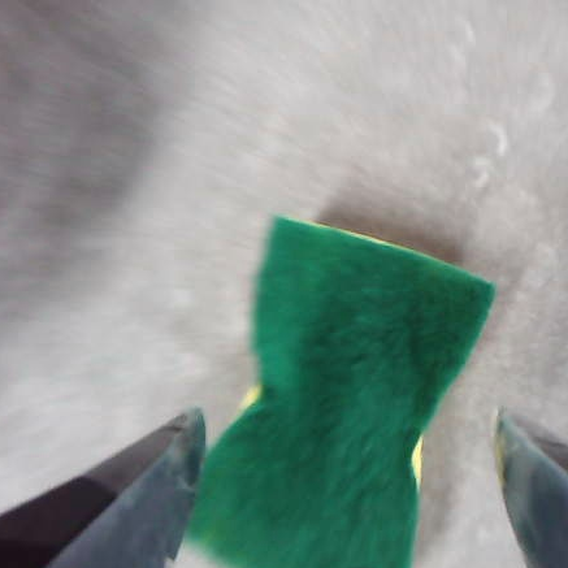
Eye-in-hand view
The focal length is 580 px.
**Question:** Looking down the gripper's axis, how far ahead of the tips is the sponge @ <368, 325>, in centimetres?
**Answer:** 4.0 centimetres

